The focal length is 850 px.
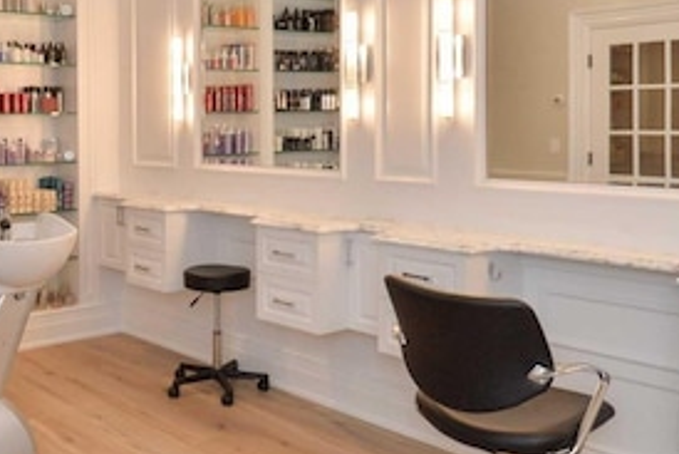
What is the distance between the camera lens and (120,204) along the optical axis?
5109 millimetres

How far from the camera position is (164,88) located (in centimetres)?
512

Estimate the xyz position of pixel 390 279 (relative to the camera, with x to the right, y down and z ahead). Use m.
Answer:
(0.13, 0.15, 2.58)

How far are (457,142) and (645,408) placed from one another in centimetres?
121

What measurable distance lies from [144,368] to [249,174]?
1270mm

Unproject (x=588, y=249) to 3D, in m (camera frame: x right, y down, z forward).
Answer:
(0.85, 0.07, 3.30)

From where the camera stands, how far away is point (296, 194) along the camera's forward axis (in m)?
4.43

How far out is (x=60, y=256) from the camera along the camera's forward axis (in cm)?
324

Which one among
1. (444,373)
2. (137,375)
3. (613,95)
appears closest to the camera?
(444,373)

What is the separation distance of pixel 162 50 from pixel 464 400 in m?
3.36

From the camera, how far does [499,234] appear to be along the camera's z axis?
364 cm

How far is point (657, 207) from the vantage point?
326 centimetres

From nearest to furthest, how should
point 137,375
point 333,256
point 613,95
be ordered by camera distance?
1. point 613,95
2. point 333,256
3. point 137,375

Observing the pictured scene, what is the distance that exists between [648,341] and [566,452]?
36.3 inches

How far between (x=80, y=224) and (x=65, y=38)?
1.24 metres

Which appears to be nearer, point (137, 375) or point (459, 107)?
point (459, 107)

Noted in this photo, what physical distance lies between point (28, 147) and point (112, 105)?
2.08ft

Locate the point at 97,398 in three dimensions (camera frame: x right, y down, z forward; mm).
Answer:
(-1232, 876, 4269)

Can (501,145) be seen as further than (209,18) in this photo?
No

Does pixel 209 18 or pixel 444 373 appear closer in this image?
pixel 444 373

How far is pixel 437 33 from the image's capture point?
378 cm

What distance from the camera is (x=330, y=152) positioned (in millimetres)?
4258

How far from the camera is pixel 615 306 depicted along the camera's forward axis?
132 inches
